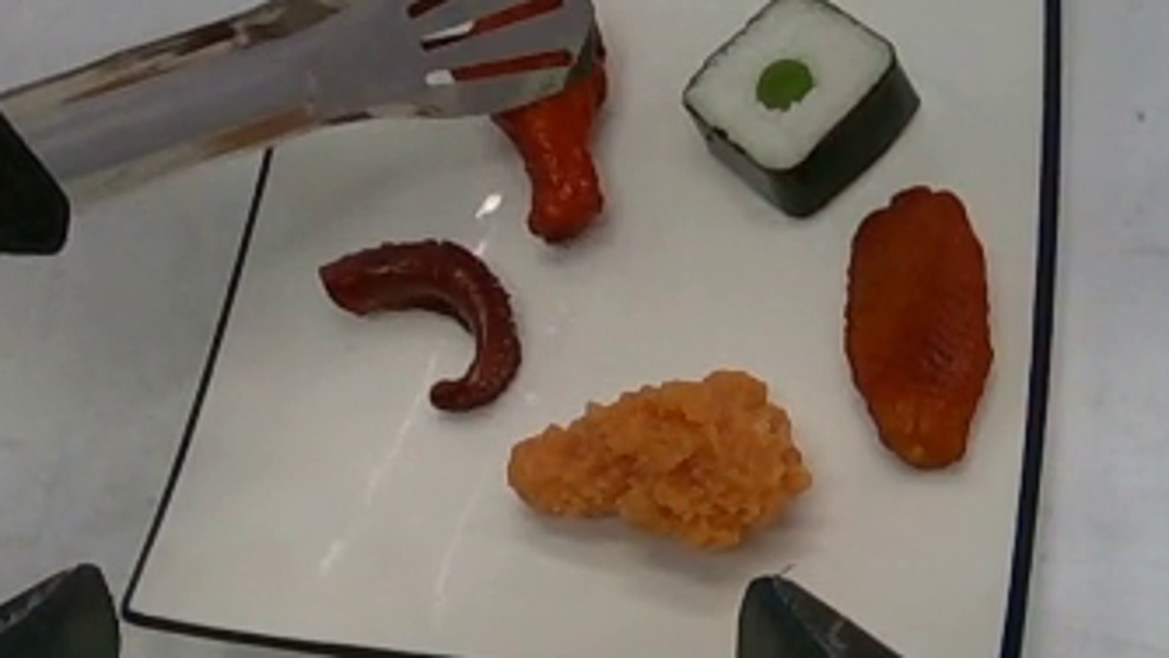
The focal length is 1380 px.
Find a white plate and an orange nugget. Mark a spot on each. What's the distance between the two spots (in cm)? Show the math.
White plate: at (379, 544), depth: about 34.2 cm
Orange nugget: at (663, 460), depth: about 28.6 cm
Difference in the image plane: about 6.7 cm
Depth difference = 34.2 - 28.6 = 5.6 cm
Total distance = sqrt(difference in the image plane^2 + depth difference^2) = sqrt(6.7^2 + 5.6^2) = 8.7 cm
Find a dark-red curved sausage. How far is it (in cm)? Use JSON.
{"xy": [491, 313], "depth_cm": 34.9}
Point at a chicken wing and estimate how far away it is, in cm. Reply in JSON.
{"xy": [918, 320], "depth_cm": 29.6}
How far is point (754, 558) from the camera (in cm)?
30.5
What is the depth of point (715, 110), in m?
0.335
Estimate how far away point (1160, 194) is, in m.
0.314
